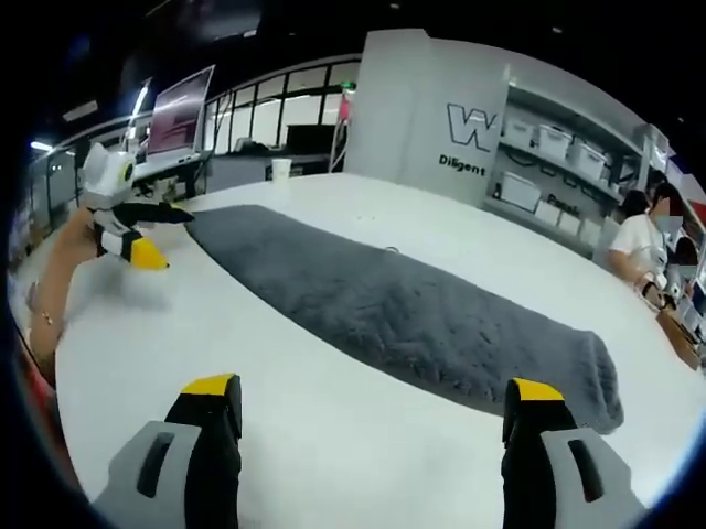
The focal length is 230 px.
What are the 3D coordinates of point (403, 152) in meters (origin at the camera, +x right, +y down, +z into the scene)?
(0.434, -1.387, 2.381)

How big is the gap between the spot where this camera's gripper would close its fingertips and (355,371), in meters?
0.052

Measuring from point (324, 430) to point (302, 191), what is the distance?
0.645 metres

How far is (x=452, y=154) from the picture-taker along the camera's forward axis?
86.64 inches

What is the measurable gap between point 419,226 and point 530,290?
0.885 ft

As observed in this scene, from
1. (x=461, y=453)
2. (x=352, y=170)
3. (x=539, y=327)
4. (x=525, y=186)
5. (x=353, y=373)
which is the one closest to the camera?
(x=461, y=453)

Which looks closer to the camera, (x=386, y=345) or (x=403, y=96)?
(x=386, y=345)

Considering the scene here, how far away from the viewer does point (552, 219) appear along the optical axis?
1622 mm

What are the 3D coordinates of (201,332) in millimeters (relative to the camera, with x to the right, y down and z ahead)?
(-149, 53, 170)

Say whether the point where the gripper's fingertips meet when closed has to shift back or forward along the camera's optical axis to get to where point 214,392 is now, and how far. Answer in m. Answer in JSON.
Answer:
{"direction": "back", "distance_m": 0.054}

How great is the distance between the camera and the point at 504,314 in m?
0.249

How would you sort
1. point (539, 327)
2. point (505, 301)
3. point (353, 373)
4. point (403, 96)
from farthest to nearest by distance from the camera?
point (403, 96), point (505, 301), point (539, 327), point (353, 373)

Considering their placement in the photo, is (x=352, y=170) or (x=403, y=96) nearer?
(x=403, y=96)

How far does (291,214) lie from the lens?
455 millimetres

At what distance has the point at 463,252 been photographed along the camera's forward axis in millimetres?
408

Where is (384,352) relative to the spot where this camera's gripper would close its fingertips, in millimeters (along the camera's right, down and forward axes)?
(5, 9, 57)

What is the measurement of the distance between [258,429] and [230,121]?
6422 mm

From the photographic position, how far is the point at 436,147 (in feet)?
7.345

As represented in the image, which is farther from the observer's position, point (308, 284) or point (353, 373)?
point (308, 284)

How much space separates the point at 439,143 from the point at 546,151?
4.025ft

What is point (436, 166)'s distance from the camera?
2.339 meters

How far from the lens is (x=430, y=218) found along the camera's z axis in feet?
1.872

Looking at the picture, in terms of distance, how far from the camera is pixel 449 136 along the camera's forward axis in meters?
2.125

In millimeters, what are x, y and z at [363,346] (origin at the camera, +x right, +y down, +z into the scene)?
(-1, 60, 187)

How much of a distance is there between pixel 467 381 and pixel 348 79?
13.307 feet

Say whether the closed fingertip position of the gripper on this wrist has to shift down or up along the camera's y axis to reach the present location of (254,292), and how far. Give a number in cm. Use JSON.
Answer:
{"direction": "up", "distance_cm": 3.6}

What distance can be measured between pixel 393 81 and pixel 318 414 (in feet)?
9.817
